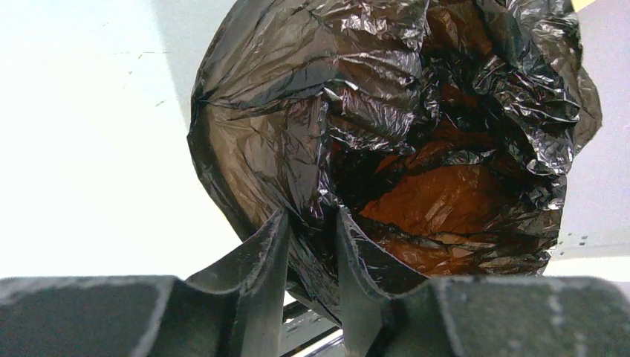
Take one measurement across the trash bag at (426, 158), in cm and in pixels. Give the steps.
True span ≈ 21.5 cm
Endpoints: (193, 158), (573, 158)
Span in the image = 573 − 193 = 380 px
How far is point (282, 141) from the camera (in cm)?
14.3
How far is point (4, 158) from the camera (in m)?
0.26
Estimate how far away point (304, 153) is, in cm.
13.8
